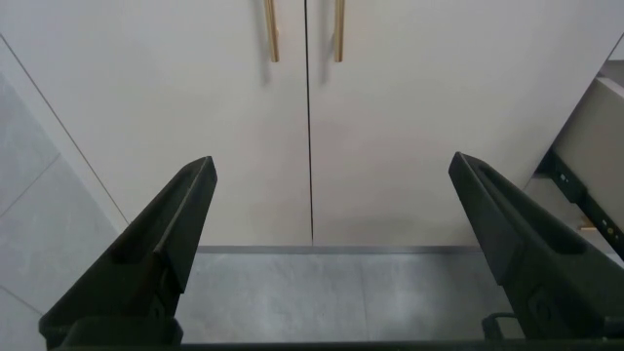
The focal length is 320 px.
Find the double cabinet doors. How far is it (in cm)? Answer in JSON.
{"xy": [312, 127], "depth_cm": 43.3}
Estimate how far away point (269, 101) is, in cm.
40.6
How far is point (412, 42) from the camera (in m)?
0.358
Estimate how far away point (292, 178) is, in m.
0.497
